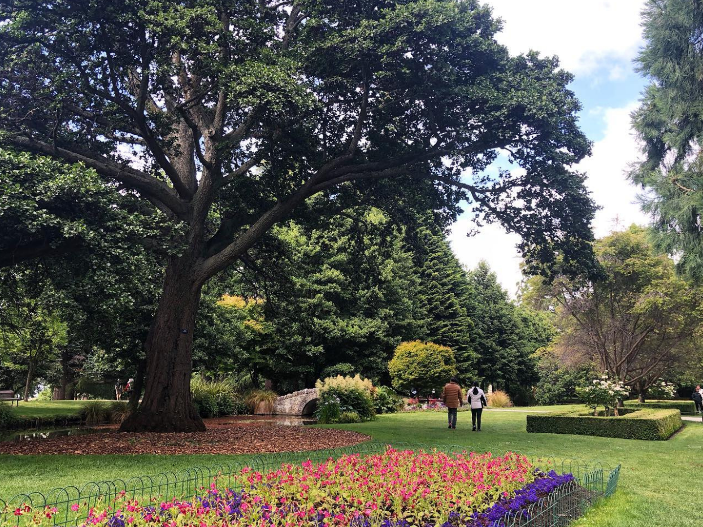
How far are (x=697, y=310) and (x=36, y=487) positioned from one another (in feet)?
78.2

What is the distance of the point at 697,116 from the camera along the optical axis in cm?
886

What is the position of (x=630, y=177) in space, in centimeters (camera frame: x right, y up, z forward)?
(557, 172, 1009)

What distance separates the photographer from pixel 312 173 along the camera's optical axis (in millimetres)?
14323

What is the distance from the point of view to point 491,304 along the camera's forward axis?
4132 cm

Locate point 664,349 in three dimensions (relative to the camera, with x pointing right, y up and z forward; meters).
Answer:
(15.51, -4.29, 25.04)

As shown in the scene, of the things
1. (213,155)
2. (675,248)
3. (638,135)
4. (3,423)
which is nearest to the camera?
(675,248)

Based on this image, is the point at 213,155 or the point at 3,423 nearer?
the point at 213,155

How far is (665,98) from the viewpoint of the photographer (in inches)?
358

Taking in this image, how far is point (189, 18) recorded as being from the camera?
31.6ft

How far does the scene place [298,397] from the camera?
21864 millimetres

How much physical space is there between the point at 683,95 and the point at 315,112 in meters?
7.22

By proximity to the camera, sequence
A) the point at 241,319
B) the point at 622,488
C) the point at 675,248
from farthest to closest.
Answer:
1. the point at 241,319
2. the point at 675,248
3. the point at 622,488

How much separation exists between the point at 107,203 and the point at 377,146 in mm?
7064

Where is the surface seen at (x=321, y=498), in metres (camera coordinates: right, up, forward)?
(-0.27, -2.08, 4.48)

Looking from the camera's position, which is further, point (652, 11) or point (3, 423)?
point (3, 423)

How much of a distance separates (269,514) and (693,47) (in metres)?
10.1

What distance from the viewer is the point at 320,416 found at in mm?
18018

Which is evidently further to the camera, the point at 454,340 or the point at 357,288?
the point at 454,340

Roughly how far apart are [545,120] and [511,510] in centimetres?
840

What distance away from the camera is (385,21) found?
32.5 ft

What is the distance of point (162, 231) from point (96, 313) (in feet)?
8.28

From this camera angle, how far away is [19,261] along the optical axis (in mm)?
10726
